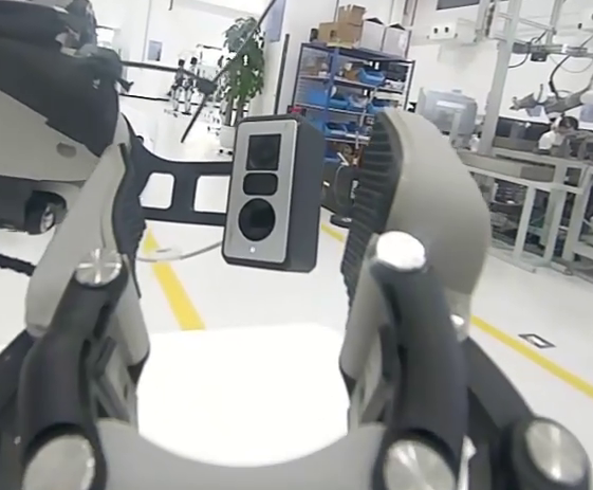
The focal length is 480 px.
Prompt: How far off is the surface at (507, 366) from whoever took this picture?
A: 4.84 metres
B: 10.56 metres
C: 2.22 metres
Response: C

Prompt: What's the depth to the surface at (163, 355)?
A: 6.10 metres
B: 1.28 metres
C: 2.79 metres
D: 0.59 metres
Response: D

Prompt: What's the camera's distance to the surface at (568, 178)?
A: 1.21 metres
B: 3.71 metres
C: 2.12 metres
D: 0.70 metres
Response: B

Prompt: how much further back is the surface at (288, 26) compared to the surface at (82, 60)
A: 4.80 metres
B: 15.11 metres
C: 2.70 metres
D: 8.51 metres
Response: A

